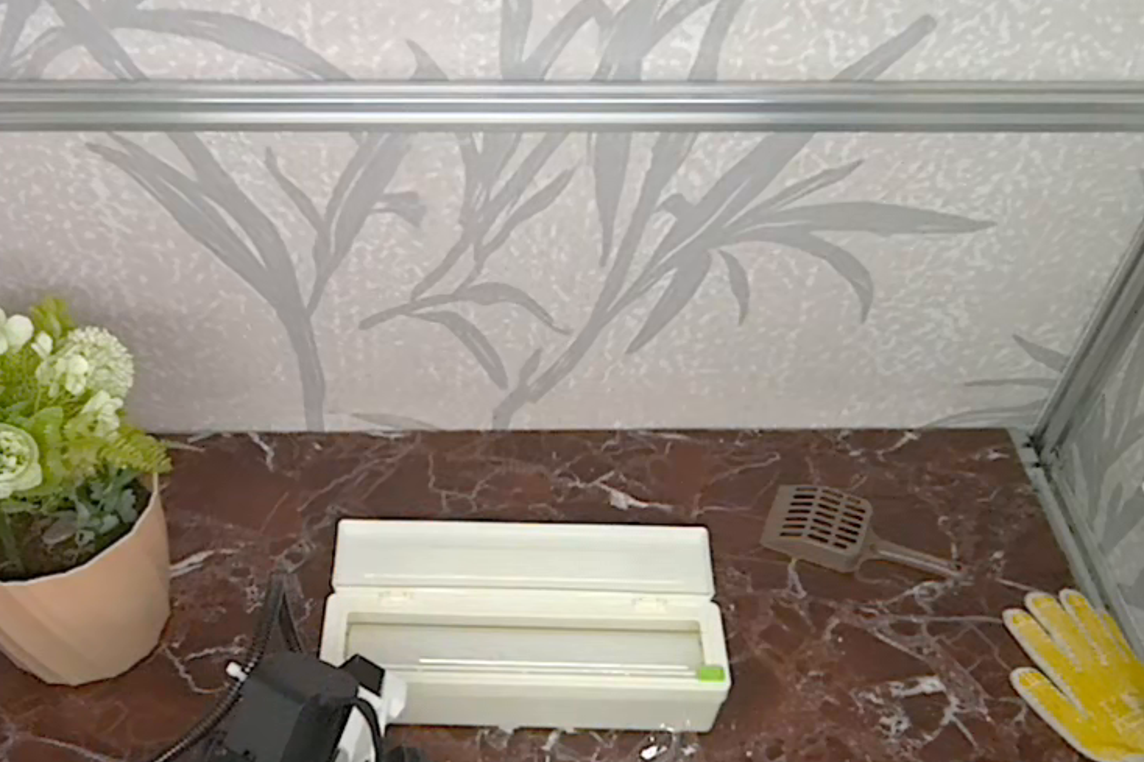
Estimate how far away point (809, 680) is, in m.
1.041
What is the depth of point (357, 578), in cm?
102.1
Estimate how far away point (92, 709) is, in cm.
102.5
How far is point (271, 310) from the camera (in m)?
1.155
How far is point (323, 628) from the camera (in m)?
0.986
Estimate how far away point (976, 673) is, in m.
1.043
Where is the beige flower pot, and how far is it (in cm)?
(98, 617), 91.7 cm
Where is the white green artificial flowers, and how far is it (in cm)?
(11, 416), 85.6 cm
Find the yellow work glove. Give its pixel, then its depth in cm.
(1098, 695), 102.4 cm
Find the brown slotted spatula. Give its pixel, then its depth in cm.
(831, 529), 112.2 cm
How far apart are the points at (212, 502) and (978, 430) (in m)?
0.833
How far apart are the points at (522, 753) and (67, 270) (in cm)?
63.5
